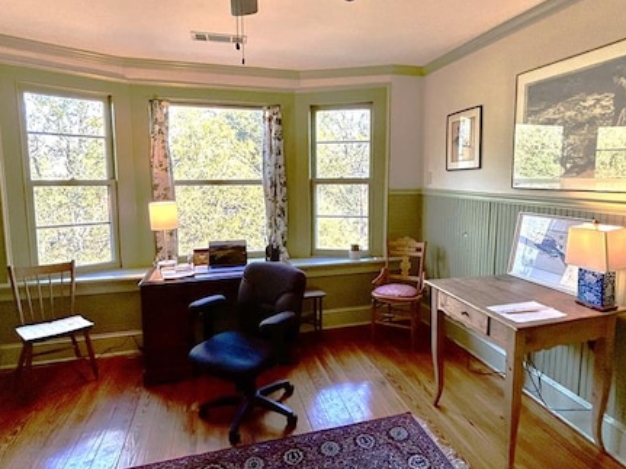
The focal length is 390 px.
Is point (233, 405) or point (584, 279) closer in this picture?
point (584, 279)

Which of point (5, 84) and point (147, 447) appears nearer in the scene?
point (147, 447)

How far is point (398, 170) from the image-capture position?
3664 millimetres

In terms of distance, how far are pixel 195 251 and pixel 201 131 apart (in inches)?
45.5

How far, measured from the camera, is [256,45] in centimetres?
299

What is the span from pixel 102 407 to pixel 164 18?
8.27ft

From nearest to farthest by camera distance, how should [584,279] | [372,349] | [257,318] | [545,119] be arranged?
[584,279] < [545,119] < [257,318] < [372,349]

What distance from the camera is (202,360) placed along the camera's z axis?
224cm

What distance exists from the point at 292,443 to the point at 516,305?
4.59 ft

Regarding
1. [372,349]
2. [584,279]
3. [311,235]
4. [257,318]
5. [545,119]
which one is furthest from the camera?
[311,235]

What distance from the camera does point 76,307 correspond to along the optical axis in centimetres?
327

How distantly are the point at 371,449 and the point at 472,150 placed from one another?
2.20m

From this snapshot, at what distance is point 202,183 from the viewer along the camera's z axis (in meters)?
3.68

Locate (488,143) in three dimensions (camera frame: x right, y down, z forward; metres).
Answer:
(1.32, -0.69, 2.77)

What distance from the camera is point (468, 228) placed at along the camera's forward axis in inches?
121

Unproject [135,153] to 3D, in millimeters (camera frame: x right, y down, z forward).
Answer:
(-1543, -729, 3482)

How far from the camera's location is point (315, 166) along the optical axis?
383 centimetres

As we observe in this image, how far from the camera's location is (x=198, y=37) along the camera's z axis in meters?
2.77

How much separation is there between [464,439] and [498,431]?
221 mm

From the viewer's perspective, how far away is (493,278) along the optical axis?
243cm

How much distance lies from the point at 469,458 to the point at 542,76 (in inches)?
87.0

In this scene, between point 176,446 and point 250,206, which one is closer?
point 176,446

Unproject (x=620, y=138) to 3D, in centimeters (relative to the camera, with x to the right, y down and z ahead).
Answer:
(155, -48, 181)
